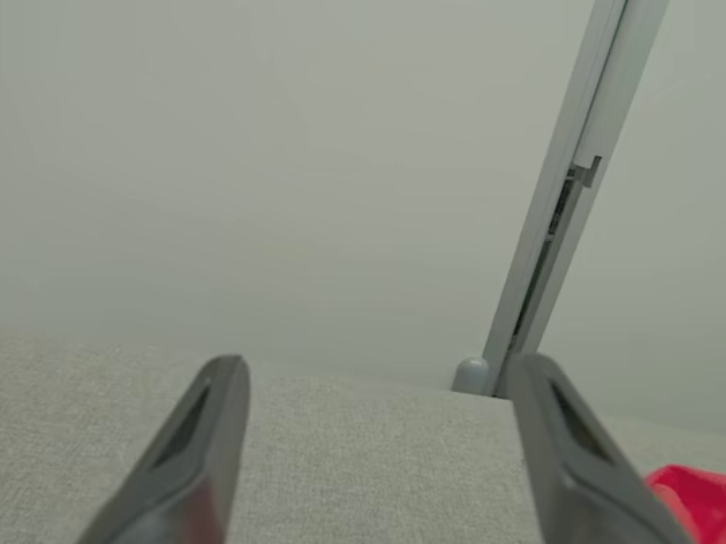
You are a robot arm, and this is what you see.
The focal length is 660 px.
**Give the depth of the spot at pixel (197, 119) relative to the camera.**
Approximately 0.699 metres.

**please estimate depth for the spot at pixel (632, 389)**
0.826 metres.

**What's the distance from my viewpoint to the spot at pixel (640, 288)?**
It's about 0.776 metres away.

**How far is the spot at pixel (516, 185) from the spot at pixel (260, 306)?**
That's roughly 0.321 metres.

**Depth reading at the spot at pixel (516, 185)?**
It's about 0.732 metres away.

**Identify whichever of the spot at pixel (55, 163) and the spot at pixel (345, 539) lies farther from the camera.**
It would be the spot at pixel (55, 163).

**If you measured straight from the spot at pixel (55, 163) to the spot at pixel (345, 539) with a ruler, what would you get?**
0.572 metres

